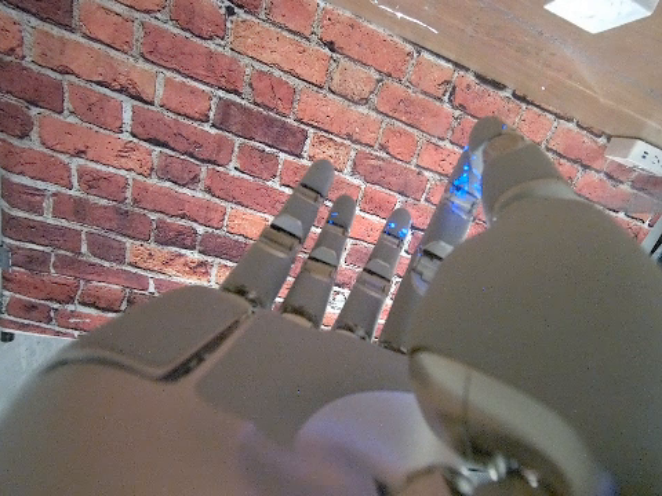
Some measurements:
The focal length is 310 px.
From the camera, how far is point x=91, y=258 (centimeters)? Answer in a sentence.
The camera is 77.4 centimetres from point x=91, y=258.
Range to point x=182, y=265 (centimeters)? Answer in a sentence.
Its depth is about 78.7 centimetres.
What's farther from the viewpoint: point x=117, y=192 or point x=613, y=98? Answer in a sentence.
Point x=117, y=192 is deeper.
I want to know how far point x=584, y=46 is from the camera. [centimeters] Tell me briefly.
About 36.2 centimetres from the camera.
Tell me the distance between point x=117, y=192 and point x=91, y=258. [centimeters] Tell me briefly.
Best guess: 16.9 centimetres.
